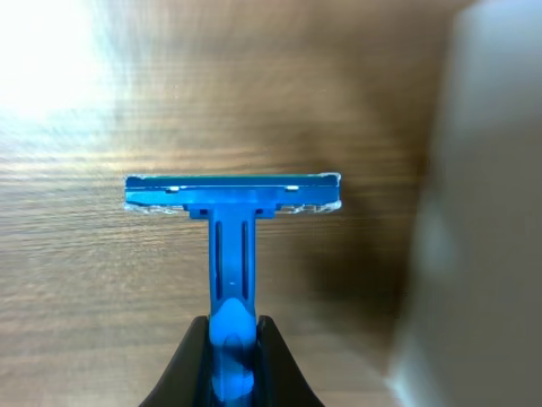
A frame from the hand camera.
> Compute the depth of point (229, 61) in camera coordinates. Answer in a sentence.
In this image, the depth of point (229, 61) is roughly 13.7 cm.
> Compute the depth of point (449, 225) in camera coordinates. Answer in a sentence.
In this image, the depth of point (449, 225) is roughly 17.4 cm.
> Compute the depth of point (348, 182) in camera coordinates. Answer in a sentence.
In this image, the depth of point (348, 182) is roughly 16.0 cm.
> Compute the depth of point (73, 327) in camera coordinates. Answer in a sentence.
In this image, the depth of point (73, 327) is roughly 16.8 cm.
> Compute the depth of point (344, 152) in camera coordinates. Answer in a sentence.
In this image, the depth of point (344, 152) is roughly 15.5 cm.
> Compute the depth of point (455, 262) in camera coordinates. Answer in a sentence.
In this image, the depth of point (455, 262) is roughly 18.1 cm.
